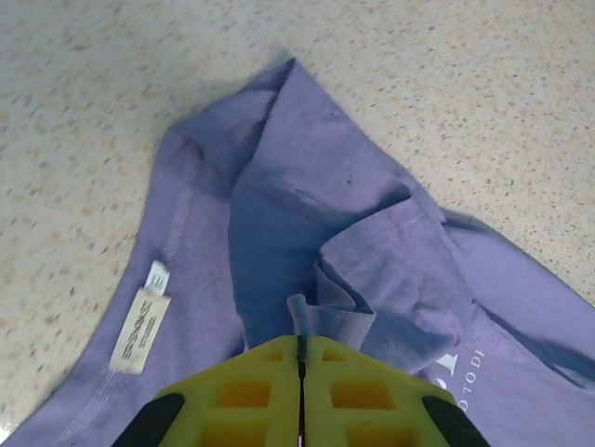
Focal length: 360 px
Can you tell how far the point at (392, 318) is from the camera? about 0.23m
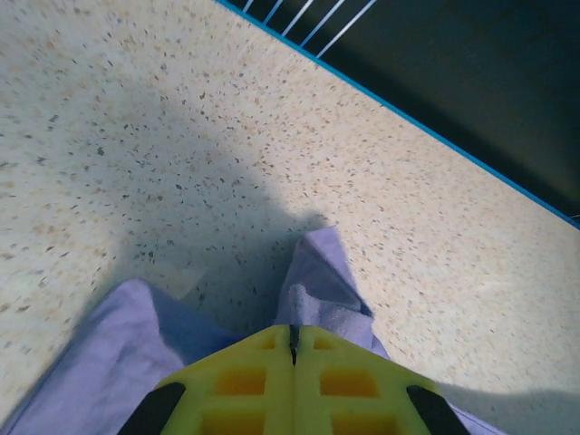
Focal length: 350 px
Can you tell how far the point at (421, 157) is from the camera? about 0.35m
